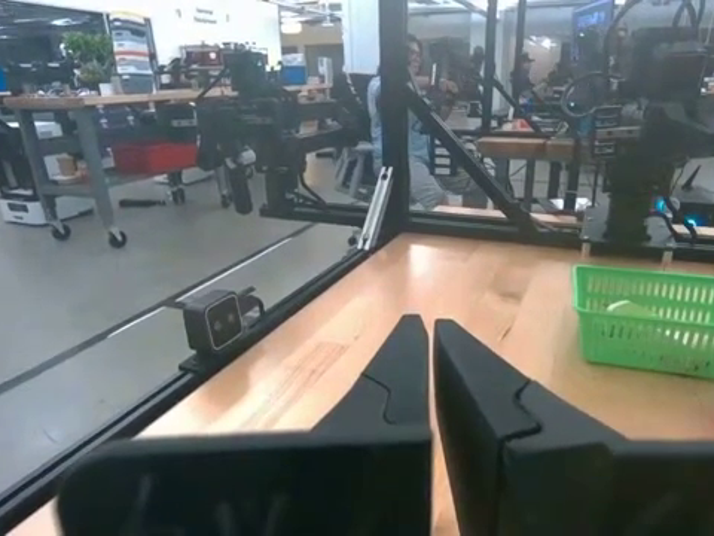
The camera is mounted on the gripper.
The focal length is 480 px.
Is the point at (170, 204) or the point at (143, 57) the nearer one? Answer in a sentence.
=> It's the point at (143, 57).
Where along the depth axis is the point at (505, 228), counting from the camera, in meters? Answer in a sentence.
=> It's roughly 0.75 metres from the lens.
How far apart, point to point, are the point at (143, 57) and the point at (170, 204), in meters? Tell me briefly.
=> Around 1.23 metres.
What's the 3D distance the point at (505, 228) to the point at (219, 212), in meters? Tell me briefly.
=> Around 3.63 metres, point to point.
Need depth of the point at (322, 201) from the camera. I need it in meters. Tell me briefly.
=> 0.89 metres, roughly.
Along the viewing direction, how far away is the point at (58, 243), in meters? Answer in a sentence.
=> It's 3.49 metres away.
What's the camera's distance to the point at (60, 234), in meters? Answer in a sentence.
=> It's roughly 3.64 metres from the lens.
Estimate the distance between the camera and the point at (219, 212). I need it in meters. Tell me briefly.
=> 4.09 metres, roughly.
